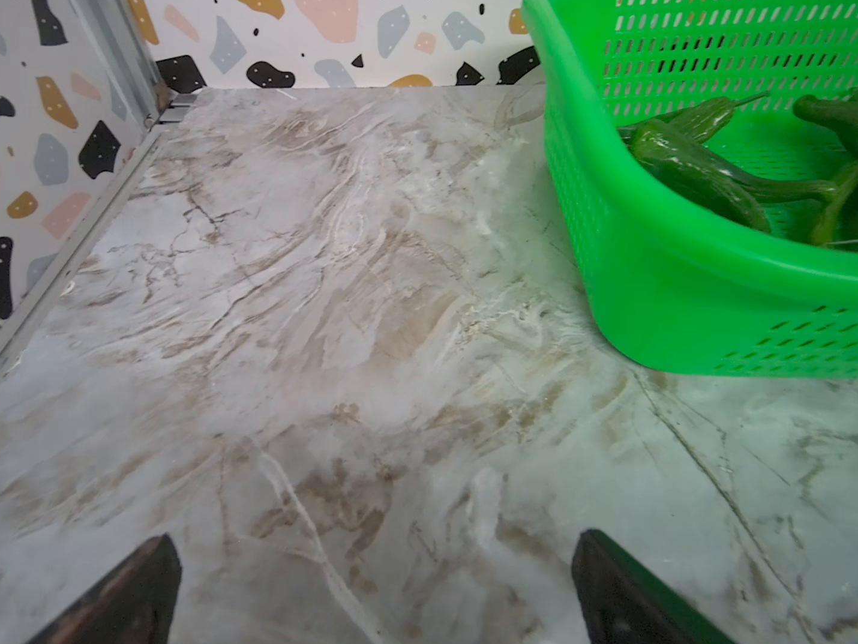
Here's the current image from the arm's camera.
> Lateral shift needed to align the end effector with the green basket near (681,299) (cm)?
right: 11.2 cm
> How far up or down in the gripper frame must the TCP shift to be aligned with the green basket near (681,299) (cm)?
up: 2.8 cm
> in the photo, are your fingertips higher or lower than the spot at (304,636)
higher
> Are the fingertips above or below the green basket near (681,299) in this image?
below
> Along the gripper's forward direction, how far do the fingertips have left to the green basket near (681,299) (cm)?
7.4 cm
